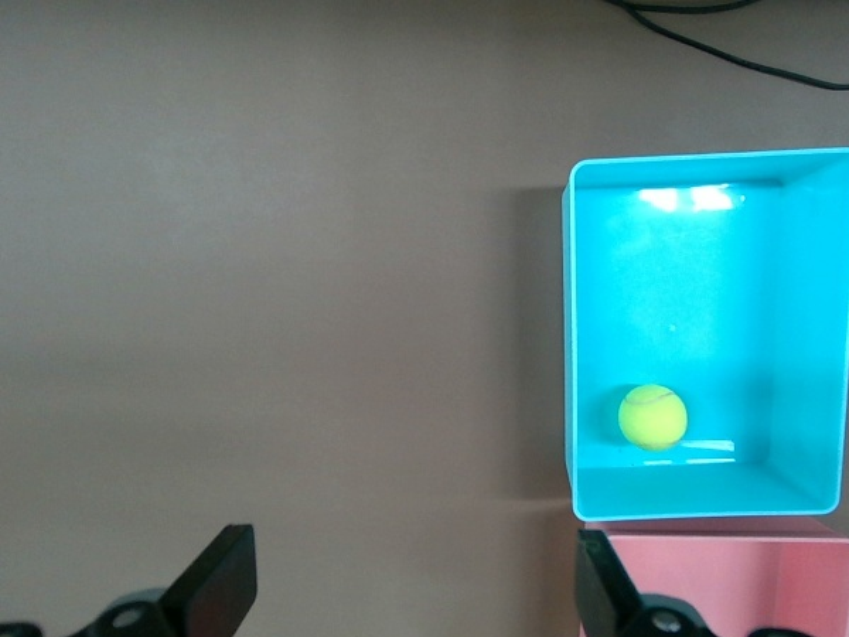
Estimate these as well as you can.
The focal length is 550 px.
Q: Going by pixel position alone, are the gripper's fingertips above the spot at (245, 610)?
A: Yes.
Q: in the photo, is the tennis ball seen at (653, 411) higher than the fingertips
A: Yes.
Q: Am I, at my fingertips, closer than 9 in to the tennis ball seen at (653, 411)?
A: No.
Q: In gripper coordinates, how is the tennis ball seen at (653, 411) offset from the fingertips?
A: 8.1 in right / 1.9 in down / 14.2 in forward.
